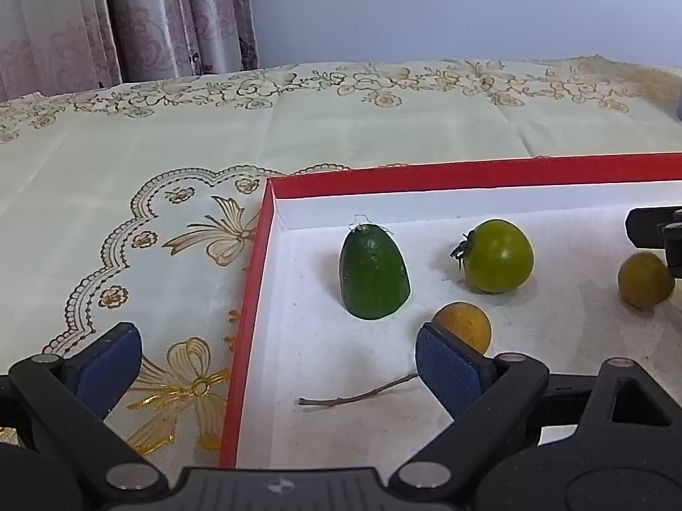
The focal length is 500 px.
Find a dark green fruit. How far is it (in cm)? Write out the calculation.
Pixel: (374, 283)
Endpoints: (339, 278), (404, 264)
Size in pixels = √((404 − 339)² + (278 − 264)²) = 66 px
True size ≈ 3.0 cm
Distance = focal length × true size ÷ size in pixels = 500 × 3.0 ÷ 66 = 22.7 cm
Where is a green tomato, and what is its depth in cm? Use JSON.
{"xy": [496, 255], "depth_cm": 21.6}
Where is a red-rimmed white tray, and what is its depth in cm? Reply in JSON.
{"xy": [300, 342], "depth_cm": 22.3}
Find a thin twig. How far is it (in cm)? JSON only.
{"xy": [308, 402], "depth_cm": 19.4}
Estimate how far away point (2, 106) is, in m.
0.610
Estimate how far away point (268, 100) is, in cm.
47.2
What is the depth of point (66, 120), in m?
0.496
